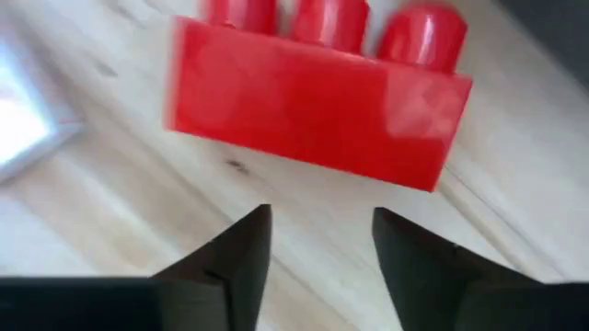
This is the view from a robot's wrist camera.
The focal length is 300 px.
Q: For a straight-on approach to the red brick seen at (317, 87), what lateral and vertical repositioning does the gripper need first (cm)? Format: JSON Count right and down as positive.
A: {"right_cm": -0.4, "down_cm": -4.7}
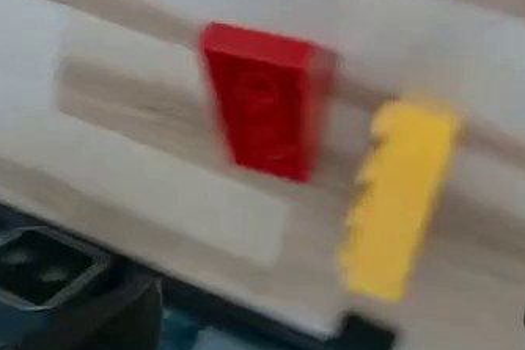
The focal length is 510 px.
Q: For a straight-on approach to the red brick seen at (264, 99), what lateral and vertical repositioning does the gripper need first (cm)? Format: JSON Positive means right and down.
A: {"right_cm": -2.1, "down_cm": -3.4}
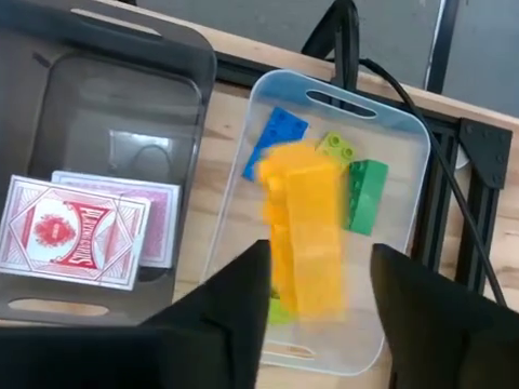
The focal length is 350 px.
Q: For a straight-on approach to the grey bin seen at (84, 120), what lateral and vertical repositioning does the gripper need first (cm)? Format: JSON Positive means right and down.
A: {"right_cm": -17.5, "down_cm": -1.4}
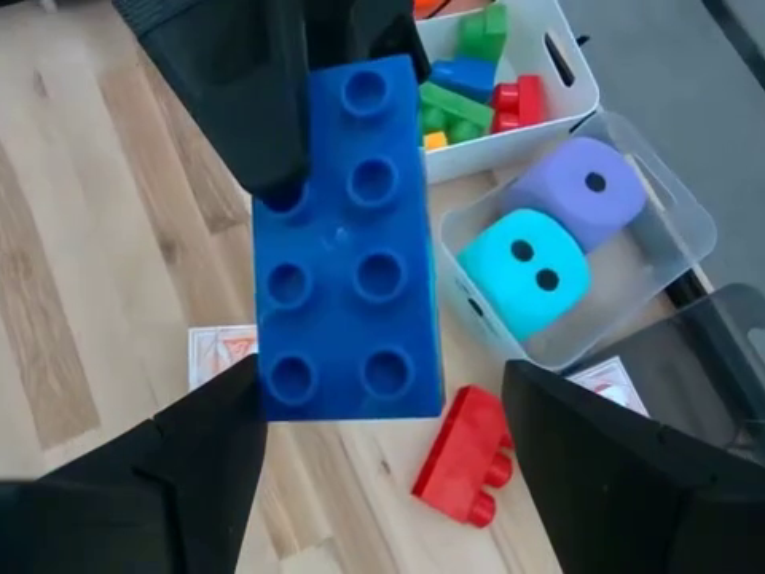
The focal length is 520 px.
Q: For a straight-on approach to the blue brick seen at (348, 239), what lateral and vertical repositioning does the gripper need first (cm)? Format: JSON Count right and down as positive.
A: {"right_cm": -0.9, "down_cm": -3.2}
